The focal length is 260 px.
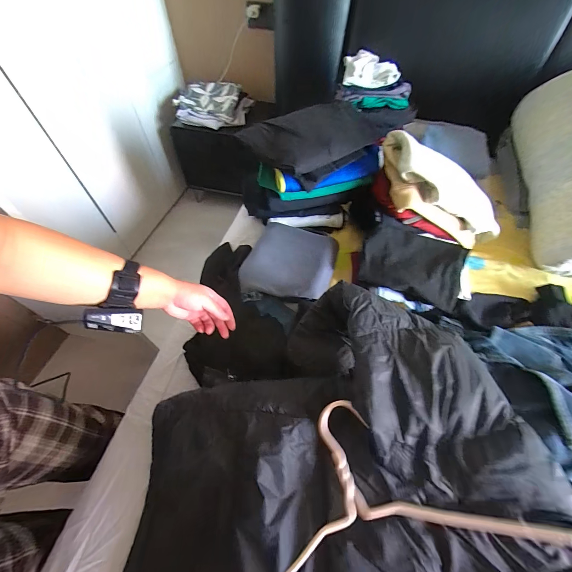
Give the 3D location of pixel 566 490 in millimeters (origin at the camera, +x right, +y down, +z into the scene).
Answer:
(288, 211, 273)

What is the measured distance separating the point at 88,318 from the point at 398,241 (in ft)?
2.093

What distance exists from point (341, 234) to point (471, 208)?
33.8 centimetres

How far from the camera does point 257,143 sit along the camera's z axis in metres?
0.660

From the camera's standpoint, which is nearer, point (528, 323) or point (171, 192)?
point (528, 323)

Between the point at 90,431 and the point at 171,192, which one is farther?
the point at 171,192

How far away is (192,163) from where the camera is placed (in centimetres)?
152.4

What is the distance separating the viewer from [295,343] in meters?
0.491

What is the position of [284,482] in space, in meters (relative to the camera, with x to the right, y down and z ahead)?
(-0.002, 0.278, 0.371)

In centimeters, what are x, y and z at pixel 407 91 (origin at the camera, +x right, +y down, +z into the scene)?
(35.6, -57.3, 78.1)

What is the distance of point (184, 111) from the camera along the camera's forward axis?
4.348 feet

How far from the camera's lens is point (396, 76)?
76.5 centimetres

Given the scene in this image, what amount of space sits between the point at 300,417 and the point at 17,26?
6.016 feet

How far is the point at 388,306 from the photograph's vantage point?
401mm

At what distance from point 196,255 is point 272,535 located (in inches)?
58.34

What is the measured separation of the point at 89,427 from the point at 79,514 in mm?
163

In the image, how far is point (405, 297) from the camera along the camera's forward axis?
2.076 feet

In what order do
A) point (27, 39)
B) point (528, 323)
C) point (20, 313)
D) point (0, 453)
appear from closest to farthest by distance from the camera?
point (0, 453) → point (528, 323) → point (20, 313) → point (27, 39)

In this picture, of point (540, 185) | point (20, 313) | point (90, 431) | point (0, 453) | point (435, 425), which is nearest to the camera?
point (435, 425)

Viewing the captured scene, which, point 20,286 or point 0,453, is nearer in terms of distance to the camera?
point 20,286

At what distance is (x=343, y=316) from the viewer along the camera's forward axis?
0.454 meters

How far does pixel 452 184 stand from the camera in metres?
0.682

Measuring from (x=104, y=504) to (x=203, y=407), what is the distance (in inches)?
9.62
